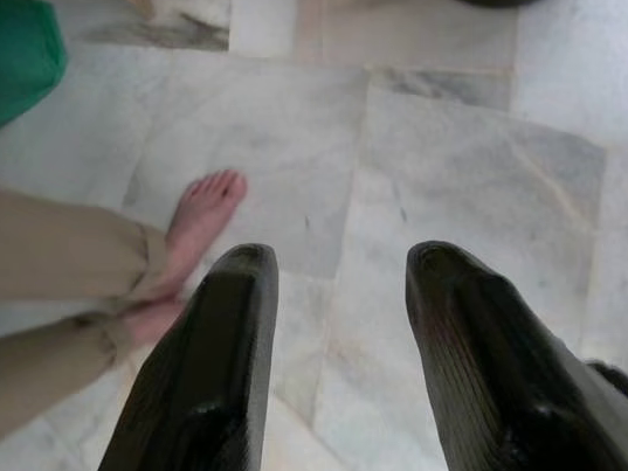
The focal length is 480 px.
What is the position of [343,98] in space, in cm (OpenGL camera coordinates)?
(4.5, 20.7, -71.4)

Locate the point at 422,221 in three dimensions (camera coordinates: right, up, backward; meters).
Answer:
(0.155, 0.020, -0.675)

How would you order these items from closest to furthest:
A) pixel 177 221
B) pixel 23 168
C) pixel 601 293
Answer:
pixel 601 293 < pixel 177 221 < pixel 23 168

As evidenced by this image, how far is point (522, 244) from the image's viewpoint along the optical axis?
25.16 inches

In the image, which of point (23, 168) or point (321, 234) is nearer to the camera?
point (321, 234)

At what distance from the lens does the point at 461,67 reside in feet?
2.209

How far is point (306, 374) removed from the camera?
68.8 cm

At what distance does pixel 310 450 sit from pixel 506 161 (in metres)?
0.486

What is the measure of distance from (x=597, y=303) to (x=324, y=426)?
0.397 metres

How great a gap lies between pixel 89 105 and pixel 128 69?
0.321 feet

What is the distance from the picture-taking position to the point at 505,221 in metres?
0.647

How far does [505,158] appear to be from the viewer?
2.137 ft

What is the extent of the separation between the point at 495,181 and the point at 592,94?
0.167 metres

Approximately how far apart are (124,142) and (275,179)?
292 millimetres

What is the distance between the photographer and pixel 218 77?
2.526 ft

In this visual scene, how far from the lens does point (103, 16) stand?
2.717 ft

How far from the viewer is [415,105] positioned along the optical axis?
0.687m

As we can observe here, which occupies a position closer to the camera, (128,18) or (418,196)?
(418,196)

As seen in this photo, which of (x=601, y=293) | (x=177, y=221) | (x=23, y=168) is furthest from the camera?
(x=23, y=168)

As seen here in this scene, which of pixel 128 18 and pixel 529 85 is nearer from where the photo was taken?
pixel 529 85

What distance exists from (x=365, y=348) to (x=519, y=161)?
0.334 m

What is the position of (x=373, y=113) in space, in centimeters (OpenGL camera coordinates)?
(8.9, 18.1, -70.2)

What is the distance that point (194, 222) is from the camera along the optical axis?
710 millimetres
